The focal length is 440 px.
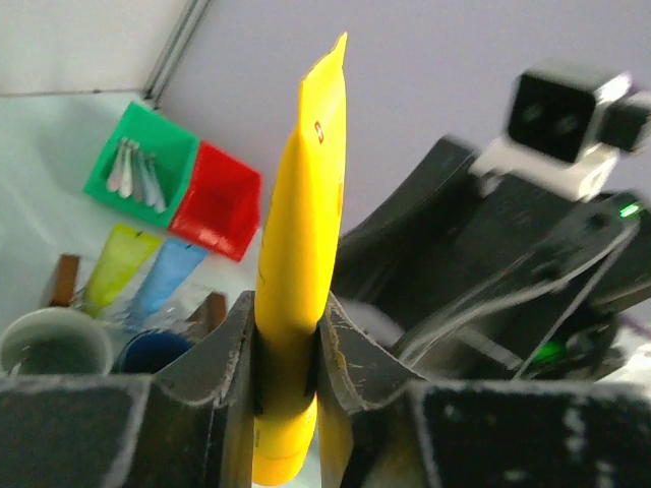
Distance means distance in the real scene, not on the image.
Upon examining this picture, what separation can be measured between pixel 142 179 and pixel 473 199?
53.1cm

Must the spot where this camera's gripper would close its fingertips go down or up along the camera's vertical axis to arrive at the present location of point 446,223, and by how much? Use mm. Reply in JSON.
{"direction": "up", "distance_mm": 30}

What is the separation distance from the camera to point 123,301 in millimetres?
451

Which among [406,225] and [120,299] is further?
[120,299]

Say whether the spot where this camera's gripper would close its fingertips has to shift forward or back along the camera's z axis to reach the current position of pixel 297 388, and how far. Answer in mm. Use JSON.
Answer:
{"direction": "back", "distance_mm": 32}

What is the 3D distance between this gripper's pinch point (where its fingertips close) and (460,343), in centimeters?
8.4

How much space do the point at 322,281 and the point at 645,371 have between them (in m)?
0.353

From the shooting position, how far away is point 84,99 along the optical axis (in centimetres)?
72.8

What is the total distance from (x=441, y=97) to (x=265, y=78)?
317mm

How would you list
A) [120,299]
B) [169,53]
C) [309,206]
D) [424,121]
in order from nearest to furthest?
1. [309,206]
2. [120,299]
3. [424,121]
4. [169,53]

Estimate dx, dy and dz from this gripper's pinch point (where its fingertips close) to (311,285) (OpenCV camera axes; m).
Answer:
(0.008, -0.009, -0.044)

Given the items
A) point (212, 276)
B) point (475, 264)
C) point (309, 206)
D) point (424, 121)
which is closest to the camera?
point (309, 206)

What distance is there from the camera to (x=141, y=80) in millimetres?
831

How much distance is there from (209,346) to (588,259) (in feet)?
0.526

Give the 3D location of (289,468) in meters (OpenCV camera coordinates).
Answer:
(-0.011, 0.066, 0.127)

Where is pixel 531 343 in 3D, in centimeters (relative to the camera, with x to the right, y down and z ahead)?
(8.9, 4.3, 19.5)

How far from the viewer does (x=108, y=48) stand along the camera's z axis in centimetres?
70.4

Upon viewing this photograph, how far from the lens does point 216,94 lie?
846mm

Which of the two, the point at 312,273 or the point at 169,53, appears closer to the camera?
the point at 312,273

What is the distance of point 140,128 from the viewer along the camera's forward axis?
0.677 metres

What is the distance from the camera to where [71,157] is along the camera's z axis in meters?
0.626

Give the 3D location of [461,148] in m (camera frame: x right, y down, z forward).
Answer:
(0.070, -0.050, 0.234)

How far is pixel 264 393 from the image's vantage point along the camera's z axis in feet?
0.227

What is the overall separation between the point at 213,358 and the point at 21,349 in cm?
38.8

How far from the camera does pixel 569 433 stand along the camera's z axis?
0.033m

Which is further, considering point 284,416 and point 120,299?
point 120,299

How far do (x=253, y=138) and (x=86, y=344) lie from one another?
0.546 meters
